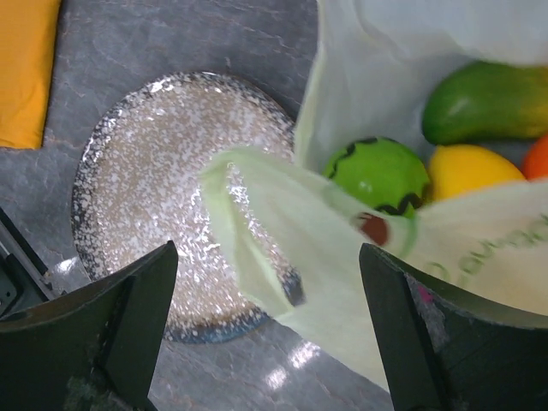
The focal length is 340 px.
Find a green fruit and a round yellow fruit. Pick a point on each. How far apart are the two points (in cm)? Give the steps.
Green fruit: at (378, 170), depth ≈ 21.9 cm
Round yellow fruit: at (461, 169), depth ≈ 23.1 cm
Offset in the image plane ≈ 6.2 cm
Depth offset = 23.1 - 21.9 = 1.2 cm
Distance = √(offset in the image plane² + depth offset²) = √(6.2² + 1.2²) = 6.3 cm
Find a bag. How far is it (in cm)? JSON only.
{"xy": [383, 56], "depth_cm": 21.7}
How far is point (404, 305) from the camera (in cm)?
10.1
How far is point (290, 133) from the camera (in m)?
0.303
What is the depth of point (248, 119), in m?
0.323
